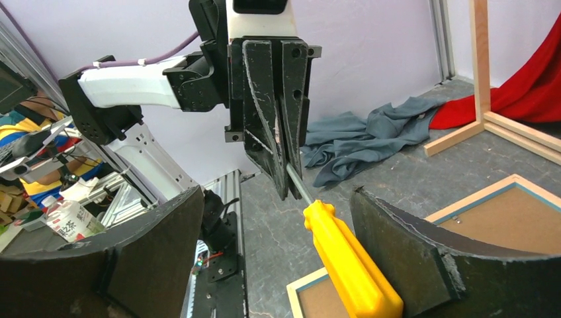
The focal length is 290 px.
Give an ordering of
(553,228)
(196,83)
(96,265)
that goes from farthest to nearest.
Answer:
(553,228) > (196,83) > (96,265)

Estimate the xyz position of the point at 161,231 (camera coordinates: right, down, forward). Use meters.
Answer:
(-0.039, 0.024, 0.095)

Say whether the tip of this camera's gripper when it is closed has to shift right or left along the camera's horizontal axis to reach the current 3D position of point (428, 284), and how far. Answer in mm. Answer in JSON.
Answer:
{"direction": "right", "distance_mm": 38}

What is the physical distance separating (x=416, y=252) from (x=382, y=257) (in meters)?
0.027

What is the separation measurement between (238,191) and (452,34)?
749 mm

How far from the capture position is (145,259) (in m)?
0.083

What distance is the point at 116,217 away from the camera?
1.024 m

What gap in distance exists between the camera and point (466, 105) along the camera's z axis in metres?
0.672

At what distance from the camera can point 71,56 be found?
71.3 cm

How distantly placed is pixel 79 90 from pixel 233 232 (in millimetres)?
425

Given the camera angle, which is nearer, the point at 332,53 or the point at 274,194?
the point at 274,194

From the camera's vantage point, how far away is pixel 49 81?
0.704m

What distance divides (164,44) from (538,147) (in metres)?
0.831

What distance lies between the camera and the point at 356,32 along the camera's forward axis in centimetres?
79.2

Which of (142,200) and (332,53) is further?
(142,200)

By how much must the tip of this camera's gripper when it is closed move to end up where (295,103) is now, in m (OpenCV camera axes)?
(0.014, -0.061, 0.077)

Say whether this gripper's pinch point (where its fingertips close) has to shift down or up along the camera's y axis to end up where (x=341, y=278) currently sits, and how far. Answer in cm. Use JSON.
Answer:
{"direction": "down", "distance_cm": 2.7}

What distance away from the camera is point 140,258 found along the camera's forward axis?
81 millimetres

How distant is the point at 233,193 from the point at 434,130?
55.4 centimetres

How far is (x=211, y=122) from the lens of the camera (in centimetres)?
86.0

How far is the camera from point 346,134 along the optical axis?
75.7cm

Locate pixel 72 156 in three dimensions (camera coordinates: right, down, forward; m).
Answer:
(-0.603, -0.012, 0.827)

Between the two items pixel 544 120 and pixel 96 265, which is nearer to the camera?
pixel 96 265

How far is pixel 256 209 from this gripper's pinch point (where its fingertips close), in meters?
0.603

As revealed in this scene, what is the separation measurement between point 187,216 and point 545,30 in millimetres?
762

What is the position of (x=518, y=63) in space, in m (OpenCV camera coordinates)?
(0.543, -0.219, 0.644)

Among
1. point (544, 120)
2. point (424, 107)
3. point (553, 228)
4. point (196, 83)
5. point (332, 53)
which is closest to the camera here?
point (196, 83)
